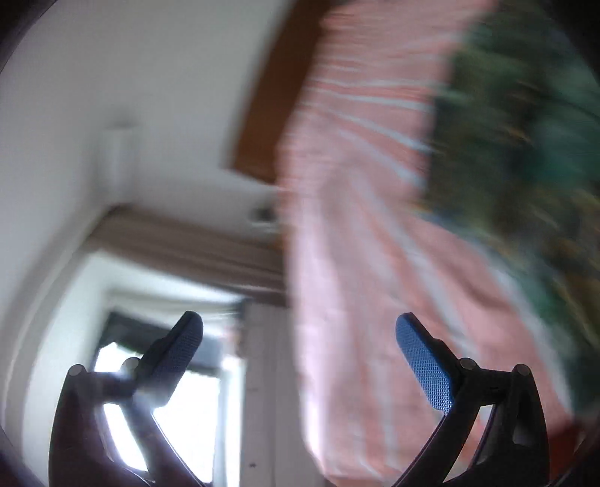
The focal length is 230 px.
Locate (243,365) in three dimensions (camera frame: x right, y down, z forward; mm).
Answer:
(-410, 881, 1512)

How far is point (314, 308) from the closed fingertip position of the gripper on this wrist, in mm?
680

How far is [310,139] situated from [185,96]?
115.5 centimetres

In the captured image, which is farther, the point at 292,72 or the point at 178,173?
the point at 178,173

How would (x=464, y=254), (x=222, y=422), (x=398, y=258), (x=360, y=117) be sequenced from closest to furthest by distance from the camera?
(x=464, y=254), (x=398, y=258), (x=360, y=117), (x=222, y=422)

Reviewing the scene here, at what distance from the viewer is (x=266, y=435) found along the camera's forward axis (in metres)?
1.15

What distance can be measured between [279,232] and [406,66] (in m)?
1.73

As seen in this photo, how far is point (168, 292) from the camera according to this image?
2026 millimetres

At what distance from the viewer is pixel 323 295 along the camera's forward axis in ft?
2.43

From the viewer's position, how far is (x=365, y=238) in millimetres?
594

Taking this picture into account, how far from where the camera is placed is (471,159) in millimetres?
274

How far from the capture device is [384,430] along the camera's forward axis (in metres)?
0.31

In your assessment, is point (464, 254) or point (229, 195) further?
point (229, 195)

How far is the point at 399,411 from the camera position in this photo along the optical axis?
11.88 inches

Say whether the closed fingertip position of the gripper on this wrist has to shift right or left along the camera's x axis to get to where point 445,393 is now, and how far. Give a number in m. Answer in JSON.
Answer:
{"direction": "right", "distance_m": 0.051}

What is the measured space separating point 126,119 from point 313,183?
1.87 meters

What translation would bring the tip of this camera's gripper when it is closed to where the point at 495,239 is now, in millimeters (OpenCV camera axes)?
(266, -45, 93)

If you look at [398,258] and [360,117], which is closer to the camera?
[398,258]

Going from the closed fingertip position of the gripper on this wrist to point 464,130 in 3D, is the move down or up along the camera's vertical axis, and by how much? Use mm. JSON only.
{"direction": "up", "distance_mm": 247}

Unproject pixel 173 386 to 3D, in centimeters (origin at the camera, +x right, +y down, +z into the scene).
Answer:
(-4.7, 5.3, 6.5)

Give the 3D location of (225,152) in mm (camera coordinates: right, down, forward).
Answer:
(-620, -817, 1779)

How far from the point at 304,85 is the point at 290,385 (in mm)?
2201

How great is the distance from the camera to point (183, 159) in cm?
177.5

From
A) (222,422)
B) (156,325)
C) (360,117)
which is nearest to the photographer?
(360,117)

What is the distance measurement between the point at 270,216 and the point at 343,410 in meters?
1.79

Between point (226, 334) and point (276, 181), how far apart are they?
5.236 feet

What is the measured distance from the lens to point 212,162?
1.82m
